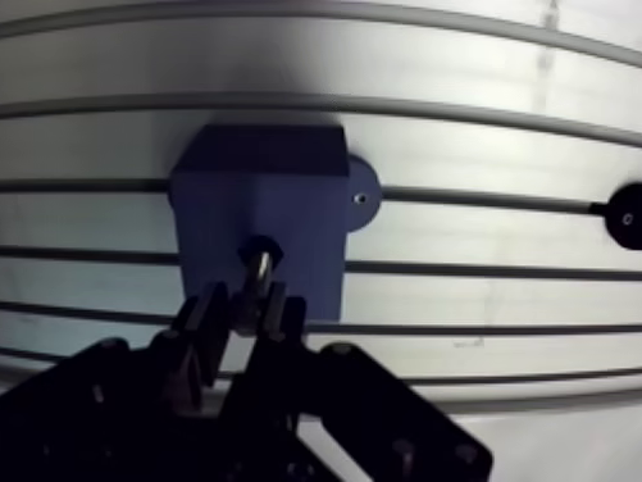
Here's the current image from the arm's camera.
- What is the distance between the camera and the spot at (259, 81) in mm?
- about 243 millimetres
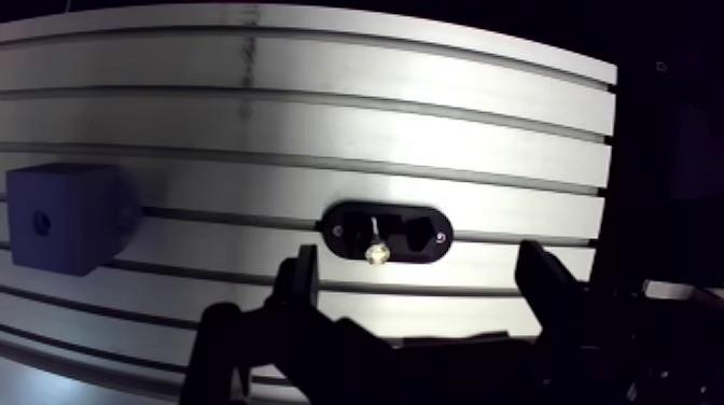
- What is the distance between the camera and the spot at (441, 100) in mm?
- about 314 millimetres
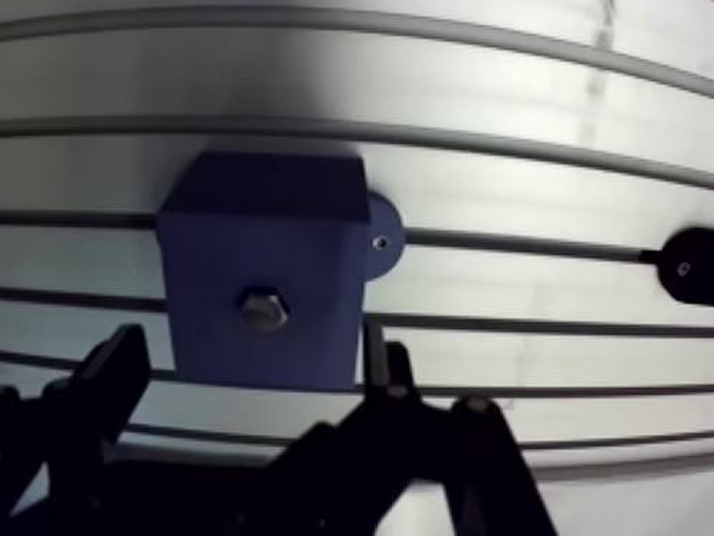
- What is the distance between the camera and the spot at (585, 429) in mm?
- about 341 millimetres
